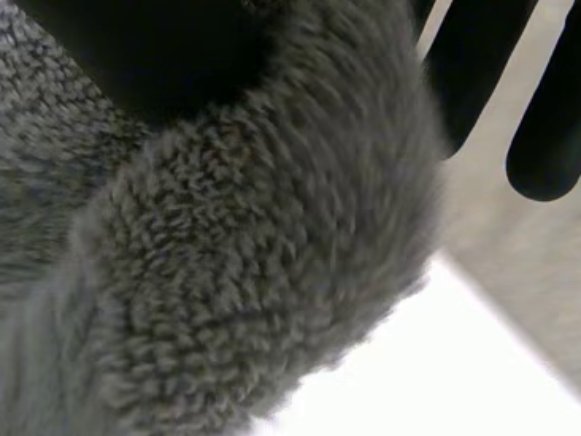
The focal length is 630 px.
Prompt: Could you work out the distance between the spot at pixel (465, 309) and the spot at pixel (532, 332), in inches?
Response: 3.7 in.

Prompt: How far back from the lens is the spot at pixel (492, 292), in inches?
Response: 27.8 in.

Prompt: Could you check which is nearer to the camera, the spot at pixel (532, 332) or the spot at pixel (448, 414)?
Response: The spot at pixel (448, 414).

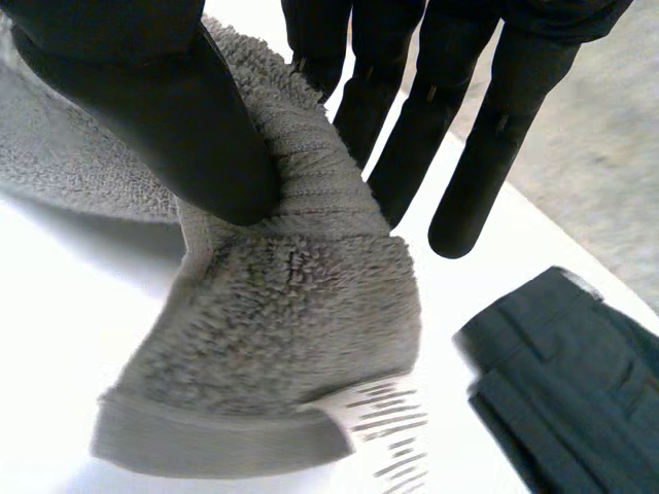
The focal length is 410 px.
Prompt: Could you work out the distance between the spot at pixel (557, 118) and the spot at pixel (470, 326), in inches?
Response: 16.0 in.

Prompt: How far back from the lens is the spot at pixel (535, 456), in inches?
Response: 10.4 in.

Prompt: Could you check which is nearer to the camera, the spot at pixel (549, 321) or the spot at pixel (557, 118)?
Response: The spot at pixel (549, 321).

